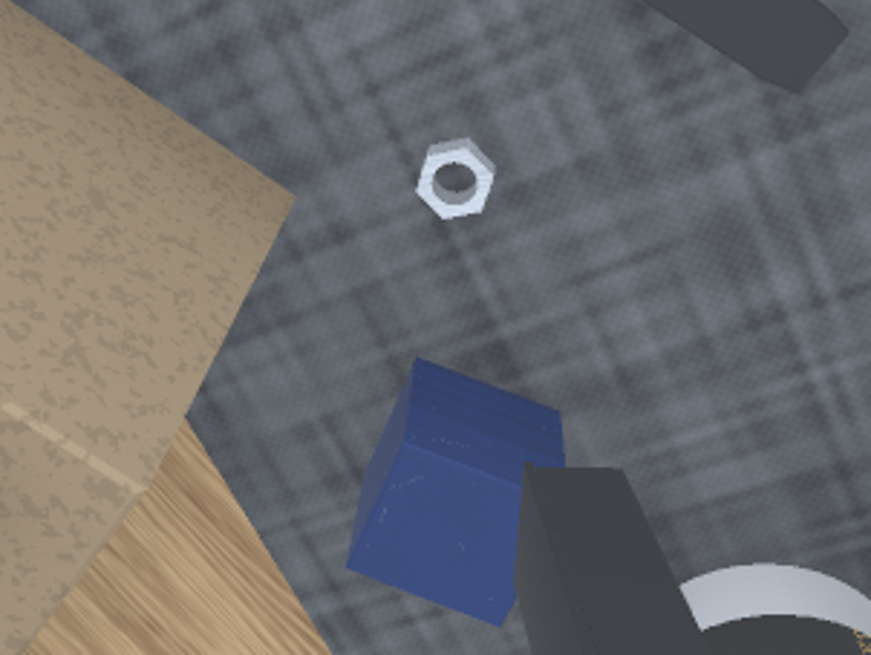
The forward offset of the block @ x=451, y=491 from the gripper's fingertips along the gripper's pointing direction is 61 millimeters.
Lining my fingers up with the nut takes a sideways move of 34 millimeters right.
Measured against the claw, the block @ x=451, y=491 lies right.
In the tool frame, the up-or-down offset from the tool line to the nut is 12 millimeters up.
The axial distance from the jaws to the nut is 86 millimeters.
